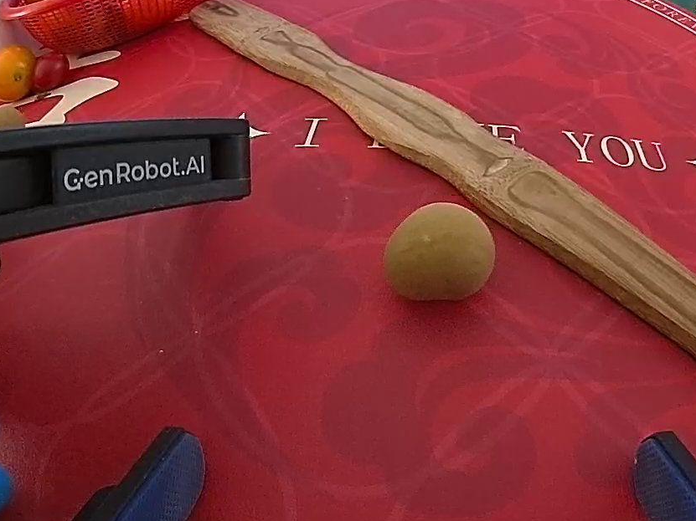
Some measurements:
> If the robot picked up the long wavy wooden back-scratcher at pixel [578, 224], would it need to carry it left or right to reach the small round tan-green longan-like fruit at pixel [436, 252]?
Left
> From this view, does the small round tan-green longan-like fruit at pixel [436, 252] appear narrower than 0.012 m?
No
